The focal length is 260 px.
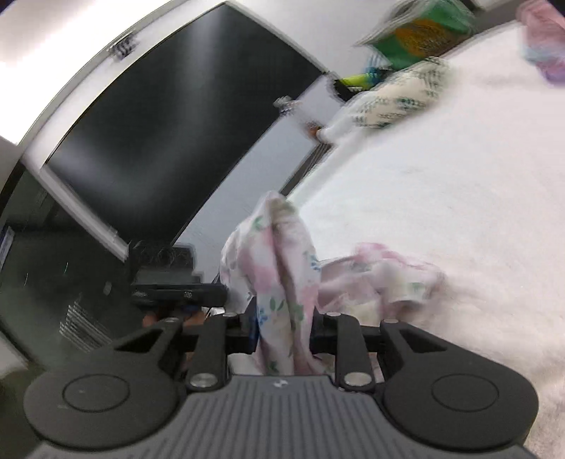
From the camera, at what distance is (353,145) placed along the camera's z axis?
0.467 metres

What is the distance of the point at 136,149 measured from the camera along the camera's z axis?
174.4cm

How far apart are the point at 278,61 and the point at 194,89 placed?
849 millimetres

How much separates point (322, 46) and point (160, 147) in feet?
6.201

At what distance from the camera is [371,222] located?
0.890 feet

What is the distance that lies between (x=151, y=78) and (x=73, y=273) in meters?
1.846

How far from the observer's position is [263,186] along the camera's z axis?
204.1 centimetres

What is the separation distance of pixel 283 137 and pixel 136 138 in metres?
1.206

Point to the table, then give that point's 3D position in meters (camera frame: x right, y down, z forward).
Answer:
(412, 194), at (0.129, -0.046, 0.238)

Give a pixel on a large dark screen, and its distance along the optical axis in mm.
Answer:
(169, 123), 1804 mm

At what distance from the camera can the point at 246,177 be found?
6.565ft

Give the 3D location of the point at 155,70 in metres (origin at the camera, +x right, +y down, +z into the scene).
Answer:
(-1.060, -1.416, 1.681)

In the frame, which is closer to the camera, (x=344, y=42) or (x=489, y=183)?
(x=489, y=183)

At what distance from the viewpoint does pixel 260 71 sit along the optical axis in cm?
201.8

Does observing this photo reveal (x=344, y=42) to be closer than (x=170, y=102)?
No

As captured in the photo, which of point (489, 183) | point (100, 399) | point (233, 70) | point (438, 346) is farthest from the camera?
point (233, 70)

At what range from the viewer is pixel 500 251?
0.392 ft

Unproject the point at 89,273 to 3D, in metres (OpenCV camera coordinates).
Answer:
(-1.744, 0.300, 1.914)

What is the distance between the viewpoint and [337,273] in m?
0.153
